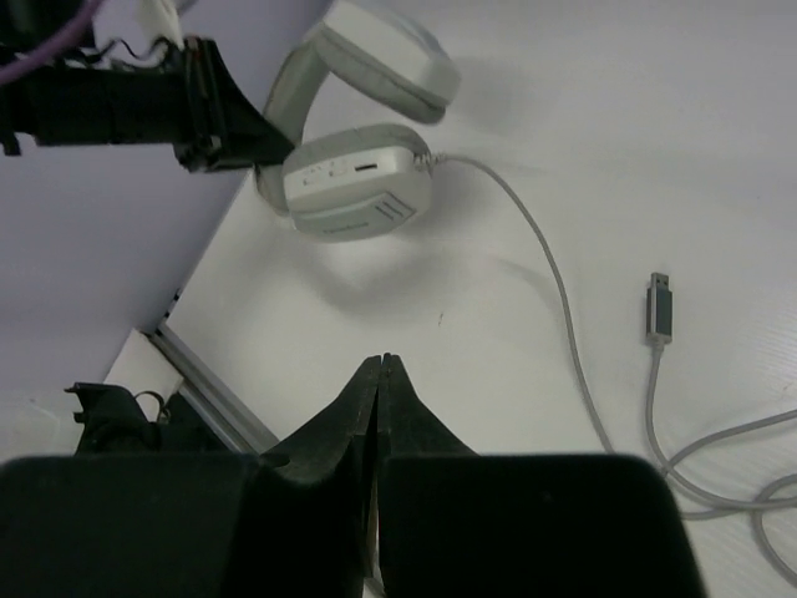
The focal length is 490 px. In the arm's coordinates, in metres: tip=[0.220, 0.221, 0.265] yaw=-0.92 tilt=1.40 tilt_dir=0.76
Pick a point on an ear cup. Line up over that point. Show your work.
Ear cup: pixel (346, 61)
Going straight down, the gripper lands at: (599, 473)
Gap right in the image ≈ -0.070 m
Gap up in the image ≈ 0.256 m
Image right, in the arm's axes = (cos(yaw), sin(yaw)) = (cos(-0.92), sin(-0.92)) = (0.606, -0.796)
Image up, in the arm's axes = (-sin(yaw), cos(yaw)) = (0.796, 0.606)
Move = gap right × image right + gap up × image up = -0.070 × (0.606, -0.796) + 0.256 × (0.796, 0.606) = (0.161, 0.211) m
New position = tip + move = (0.220, 0.221) + (0.161, 0.211) = (0.381, 0.432) m
Length of the move = √(0.161² + 0.211²) = 0.265 m
Lined up to begin with (within 0.02 m)? 0.265 ≥ 0.02, so no
